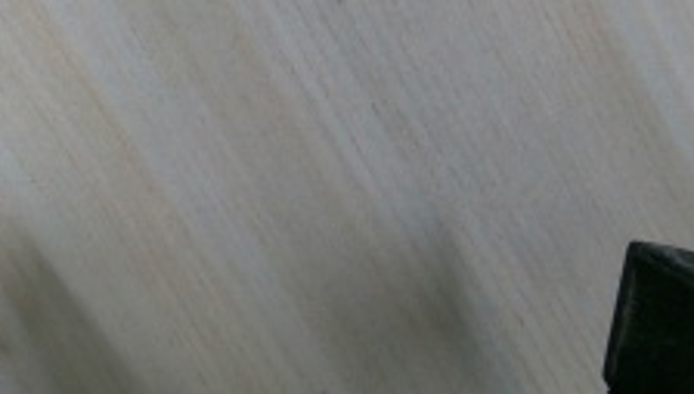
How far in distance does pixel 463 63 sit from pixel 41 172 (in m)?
0.071

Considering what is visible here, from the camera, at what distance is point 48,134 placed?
0.320 feet

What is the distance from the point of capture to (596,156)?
0.125 m

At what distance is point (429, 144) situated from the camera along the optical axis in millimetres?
116

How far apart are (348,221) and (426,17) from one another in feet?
0.118

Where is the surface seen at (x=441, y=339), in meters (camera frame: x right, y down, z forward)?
(0.015, 0.024, 0.118)

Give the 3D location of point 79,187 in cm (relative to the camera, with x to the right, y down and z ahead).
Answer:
(-4.1, -0.2, 9.9)

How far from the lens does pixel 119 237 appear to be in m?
0.101

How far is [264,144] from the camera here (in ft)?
0.353

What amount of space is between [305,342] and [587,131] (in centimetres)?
6.1

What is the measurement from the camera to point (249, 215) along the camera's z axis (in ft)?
0.351

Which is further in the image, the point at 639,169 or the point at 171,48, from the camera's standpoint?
the point at 639,169

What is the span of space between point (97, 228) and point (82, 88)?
0.071 feet

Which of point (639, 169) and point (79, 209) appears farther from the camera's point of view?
point (639, 169)

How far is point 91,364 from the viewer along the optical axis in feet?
0.328

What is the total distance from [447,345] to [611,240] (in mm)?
35

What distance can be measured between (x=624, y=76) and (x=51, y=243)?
0.101 meters

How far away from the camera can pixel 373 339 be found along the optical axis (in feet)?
0.374

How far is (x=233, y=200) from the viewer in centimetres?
10.6

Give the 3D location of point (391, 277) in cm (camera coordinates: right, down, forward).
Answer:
(0.7, 1.4, 11.5)
